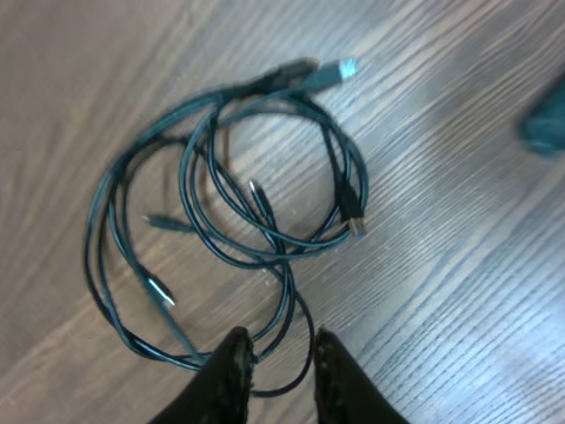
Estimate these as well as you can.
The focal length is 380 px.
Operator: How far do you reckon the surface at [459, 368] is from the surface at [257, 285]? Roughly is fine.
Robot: From the surface at [459, 368] to the surface at [257, 285] it is 173 millimetres.
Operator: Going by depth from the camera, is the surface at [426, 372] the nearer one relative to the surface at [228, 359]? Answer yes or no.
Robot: No.
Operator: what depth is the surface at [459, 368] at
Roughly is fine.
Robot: In camera coordinates, the surface at [459, 368] has a depth of 298 millimetres.
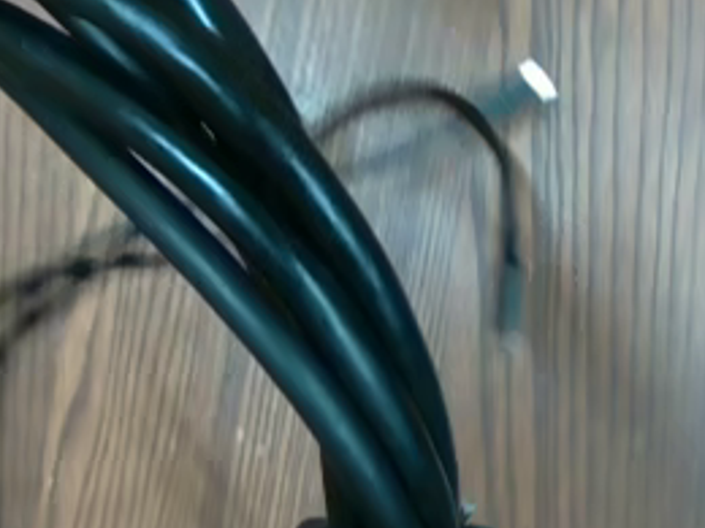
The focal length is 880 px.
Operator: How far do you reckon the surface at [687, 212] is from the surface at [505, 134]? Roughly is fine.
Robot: From the surface at [687, 212] to the surface at [505, 134] it is 78 millimetres.
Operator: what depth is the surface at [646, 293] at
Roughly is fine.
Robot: In camera coordinates, the surface at [646, 293] has a depth of 342 millimetres.
